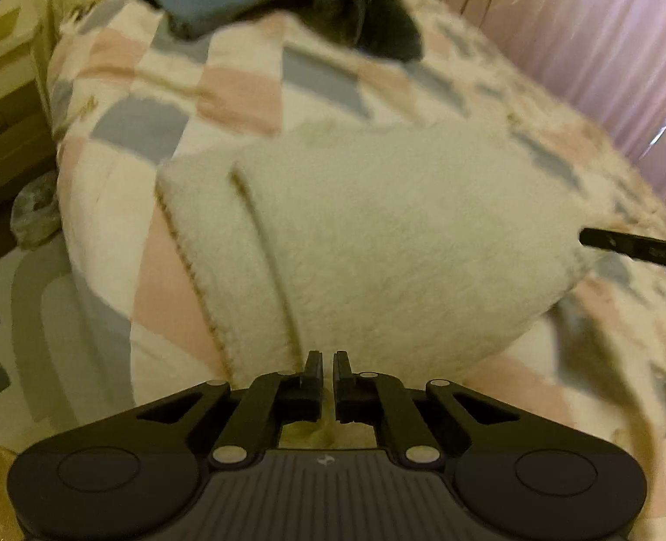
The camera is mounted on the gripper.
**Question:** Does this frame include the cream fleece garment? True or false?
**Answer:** true

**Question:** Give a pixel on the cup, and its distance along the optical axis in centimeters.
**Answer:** I can't see the cup here.

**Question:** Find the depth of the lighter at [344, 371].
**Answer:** I can't find the lighter in this picture.

